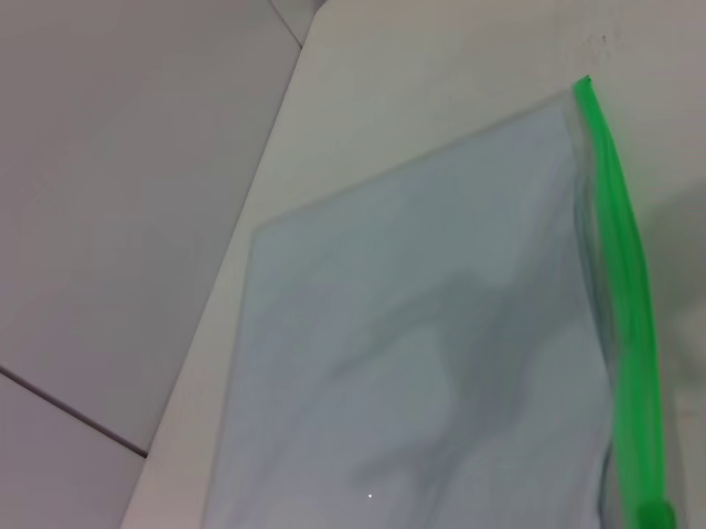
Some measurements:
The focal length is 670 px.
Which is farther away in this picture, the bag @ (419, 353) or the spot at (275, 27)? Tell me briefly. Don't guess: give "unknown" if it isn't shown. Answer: The spot at (275, 27), it's more distant.
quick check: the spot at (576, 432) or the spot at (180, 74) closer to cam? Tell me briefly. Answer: The nearer one is the spot at (576, 432).
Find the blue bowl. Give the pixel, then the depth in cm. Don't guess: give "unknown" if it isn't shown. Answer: unknown
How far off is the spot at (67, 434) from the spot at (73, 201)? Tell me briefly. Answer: Close to 12.8 cm.
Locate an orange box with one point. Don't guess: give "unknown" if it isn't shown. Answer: unknown
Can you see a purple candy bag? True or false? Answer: false
